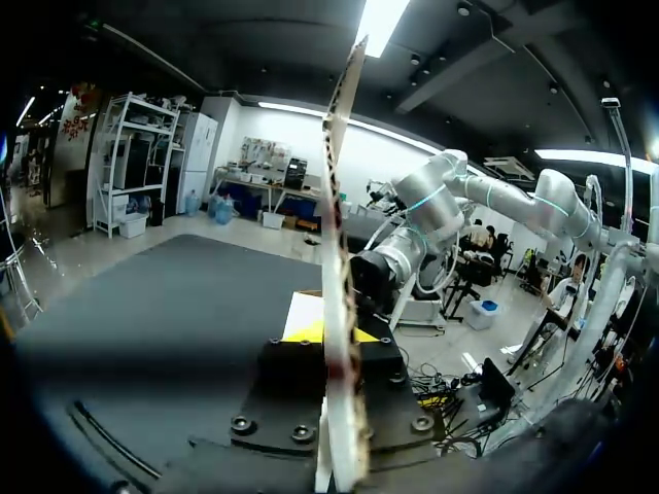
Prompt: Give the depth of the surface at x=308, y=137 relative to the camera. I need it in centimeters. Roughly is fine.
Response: 456 cm

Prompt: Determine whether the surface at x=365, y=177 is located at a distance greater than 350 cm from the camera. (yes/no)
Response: Yes

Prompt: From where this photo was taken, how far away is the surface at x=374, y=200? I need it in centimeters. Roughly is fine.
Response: 217 cm

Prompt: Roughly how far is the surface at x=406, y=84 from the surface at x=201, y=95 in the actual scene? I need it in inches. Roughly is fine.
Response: 178 in

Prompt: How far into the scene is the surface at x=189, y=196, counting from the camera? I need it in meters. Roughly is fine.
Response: 3.30 m

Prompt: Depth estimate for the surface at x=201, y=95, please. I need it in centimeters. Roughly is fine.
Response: 358 cm

